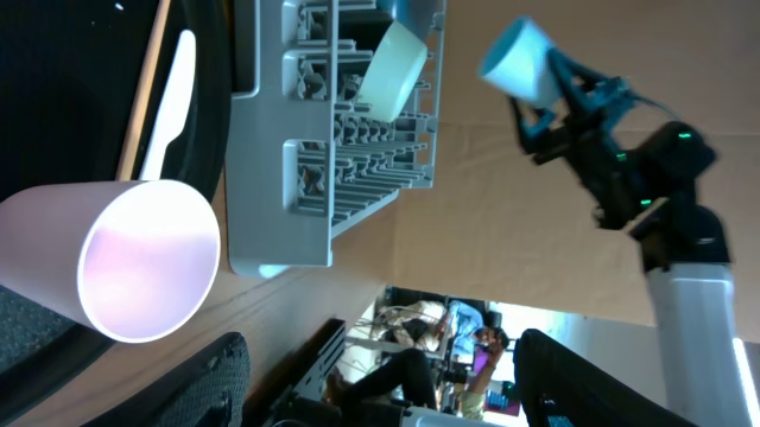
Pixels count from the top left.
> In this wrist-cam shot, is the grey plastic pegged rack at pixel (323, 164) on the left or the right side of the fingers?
Left.
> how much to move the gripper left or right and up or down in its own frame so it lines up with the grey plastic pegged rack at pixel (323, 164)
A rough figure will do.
Left 51 millimeters, down 35 millimeters.
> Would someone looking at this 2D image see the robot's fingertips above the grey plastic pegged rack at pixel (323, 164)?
No.
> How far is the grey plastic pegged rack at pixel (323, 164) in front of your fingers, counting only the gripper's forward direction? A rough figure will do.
About 245 millimeters.
